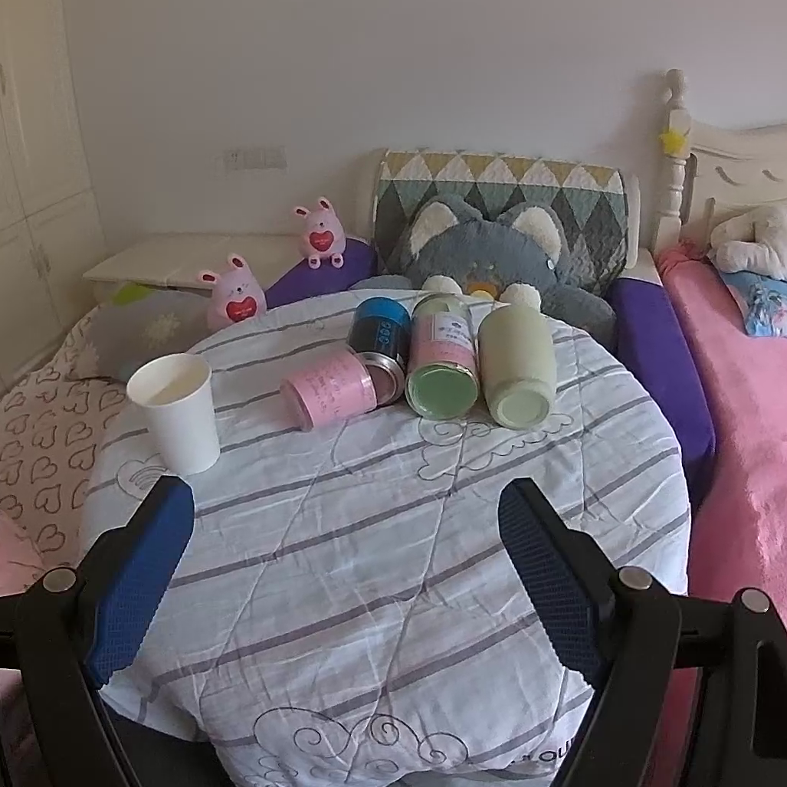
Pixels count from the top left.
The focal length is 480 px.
Query: From the camera's view, which side of the blue-black can near (380, 336) should I push, right or left, to slide it away from the white paper cup near (171, 387)?
Options: right | left
Result: left
Query: Going sideways from the left border of the picture to the blue-black can near (380, 336), would the path cross the white paper cup near (171, 387)'s horizontal position?
Options: no | yes
Result: yes
